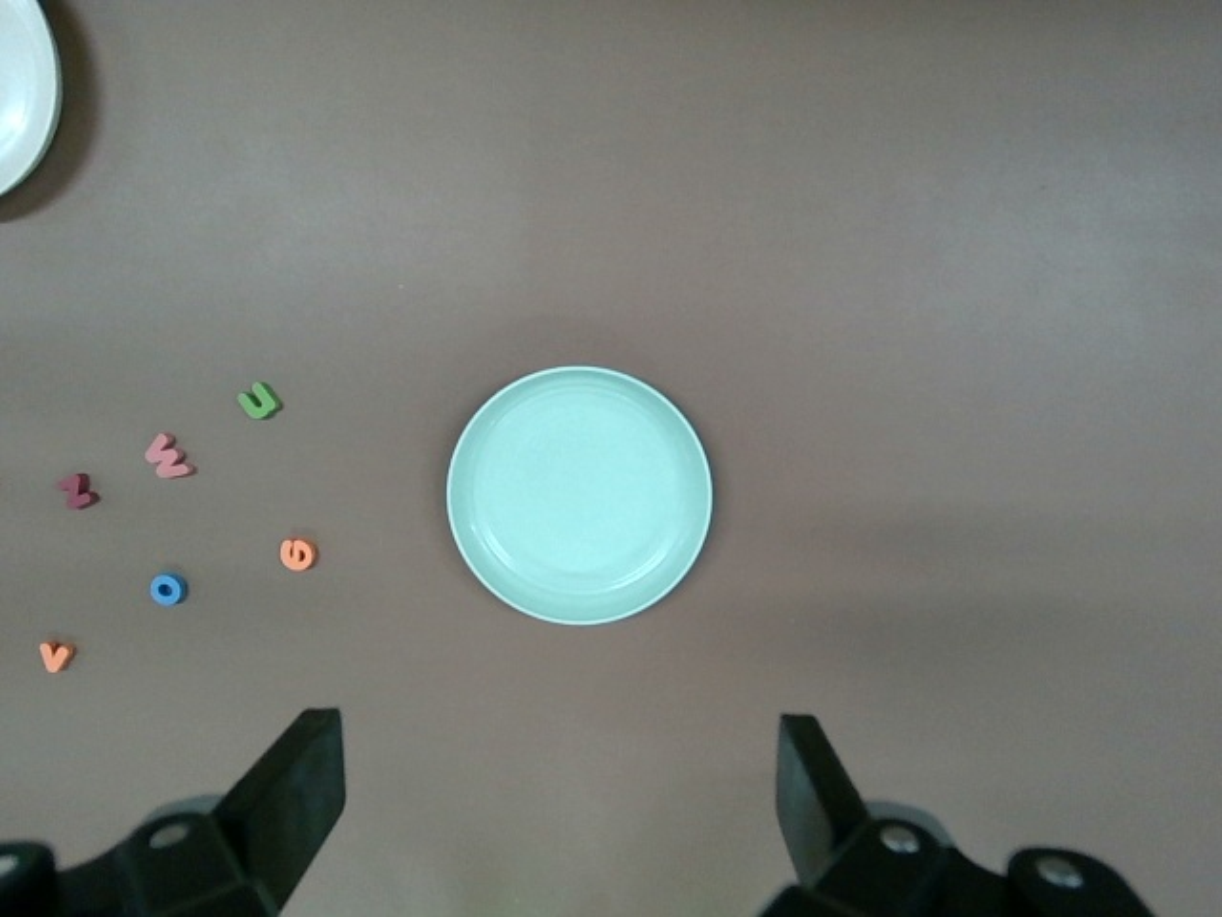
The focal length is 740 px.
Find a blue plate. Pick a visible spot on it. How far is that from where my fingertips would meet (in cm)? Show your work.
Where the fingertips would meet: pixel (567, 730), depth ≈ 16.4 cm
Blue plate: pixel (579, 491), depth ≈ 57.4 cm
Ahead = object depth − fingertip depth = 57.4 − 16.4 = 41.0 cm
Right of the fingertips ≈ -1.7 cm
Down from the fingertips ≈ -3.6 cm
Total distance = √(ahead² + right² + down²) = √(41.0² + (-1.7)² + (-3.6)²) = 41.2 cm
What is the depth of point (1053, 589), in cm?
58.5
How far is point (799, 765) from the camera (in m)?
0.129
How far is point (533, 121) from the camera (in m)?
0.532
